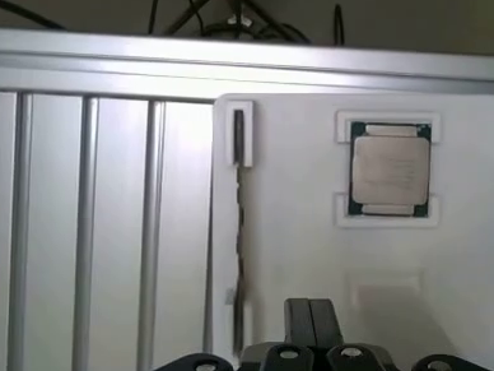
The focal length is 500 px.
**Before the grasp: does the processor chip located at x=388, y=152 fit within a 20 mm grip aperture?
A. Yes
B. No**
B

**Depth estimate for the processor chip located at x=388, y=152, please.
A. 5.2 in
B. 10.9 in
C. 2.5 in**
B

